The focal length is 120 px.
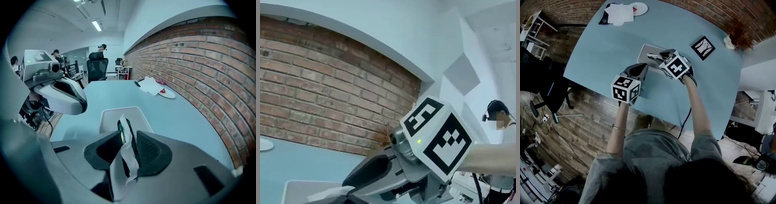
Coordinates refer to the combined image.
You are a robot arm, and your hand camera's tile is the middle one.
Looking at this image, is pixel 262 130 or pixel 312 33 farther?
pixel 312 33

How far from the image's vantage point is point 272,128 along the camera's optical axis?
39.8 cm

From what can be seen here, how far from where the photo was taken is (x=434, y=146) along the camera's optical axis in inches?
4.73

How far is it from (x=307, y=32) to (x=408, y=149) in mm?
777

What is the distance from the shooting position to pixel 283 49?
1.562 feet

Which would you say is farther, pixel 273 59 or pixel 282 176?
pixel 273 59

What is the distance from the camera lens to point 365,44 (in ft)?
2.34

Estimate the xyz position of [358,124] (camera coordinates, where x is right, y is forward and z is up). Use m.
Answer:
(-0.175, 0.706, -0.133)

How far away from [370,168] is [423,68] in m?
0.84

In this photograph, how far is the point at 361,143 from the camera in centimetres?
70.9

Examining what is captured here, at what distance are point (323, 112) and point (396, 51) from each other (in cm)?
55.8

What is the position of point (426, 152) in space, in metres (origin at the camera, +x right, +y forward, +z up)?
(0.042, 0.117, -0.048)

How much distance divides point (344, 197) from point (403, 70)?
951mm

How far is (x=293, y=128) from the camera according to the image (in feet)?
1.54

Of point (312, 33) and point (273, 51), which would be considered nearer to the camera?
point (273, 51)

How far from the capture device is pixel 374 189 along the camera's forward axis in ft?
0.41

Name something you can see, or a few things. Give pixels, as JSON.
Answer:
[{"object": "box", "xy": [303, 191]}]

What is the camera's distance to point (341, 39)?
0.68m
